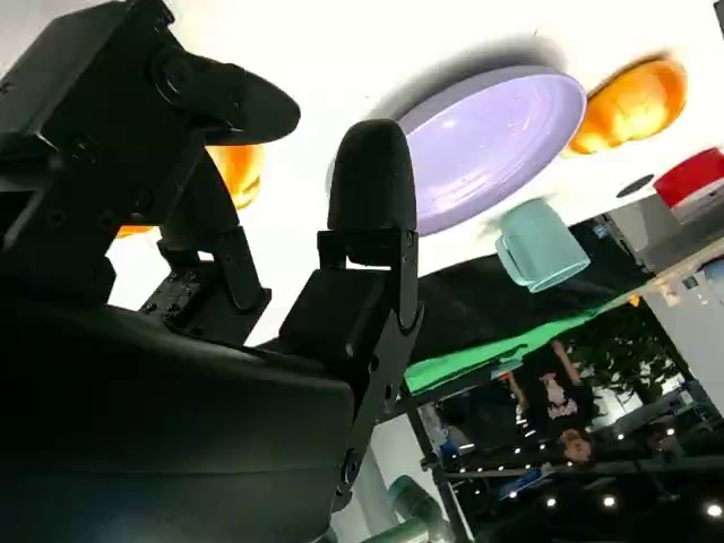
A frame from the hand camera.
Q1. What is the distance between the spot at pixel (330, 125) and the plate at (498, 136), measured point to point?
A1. 160 millimetres

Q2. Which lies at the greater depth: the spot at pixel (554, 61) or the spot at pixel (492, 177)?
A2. the spot at pixel (492, 177)

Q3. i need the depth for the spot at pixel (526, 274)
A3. 514 millimetres

